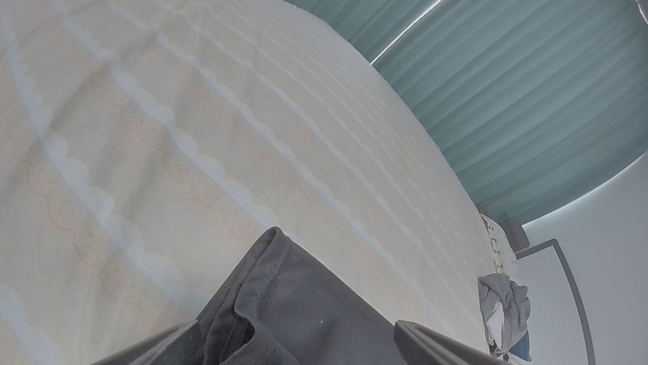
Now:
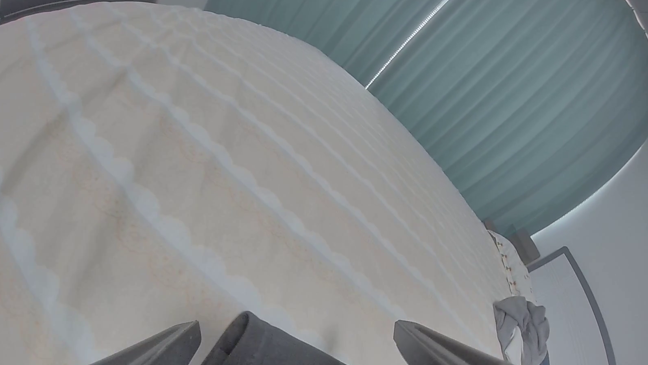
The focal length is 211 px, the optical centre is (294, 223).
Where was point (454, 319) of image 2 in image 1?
[439, 278]
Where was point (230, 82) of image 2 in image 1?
[247, 50]
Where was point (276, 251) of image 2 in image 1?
[291, 191]
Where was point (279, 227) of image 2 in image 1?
[293, 174]
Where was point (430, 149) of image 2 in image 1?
[430, 130]
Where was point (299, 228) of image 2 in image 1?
[309, 176]
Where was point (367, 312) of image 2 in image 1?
[363, 252]
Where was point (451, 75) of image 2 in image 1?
[457, 59]
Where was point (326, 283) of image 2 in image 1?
[330, 222]
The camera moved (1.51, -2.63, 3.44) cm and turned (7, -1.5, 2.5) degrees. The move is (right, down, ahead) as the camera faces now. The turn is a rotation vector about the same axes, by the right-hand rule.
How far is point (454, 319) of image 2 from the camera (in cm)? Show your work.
In image 1: (439, 278)
Lens distortion: too large to triangulate
Depth ≈ 25.3 cm
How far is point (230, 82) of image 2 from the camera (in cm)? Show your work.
In image 1: (247, 50)
Lens distortion: too large to triangulate
Depth ≈ 25.0 cm
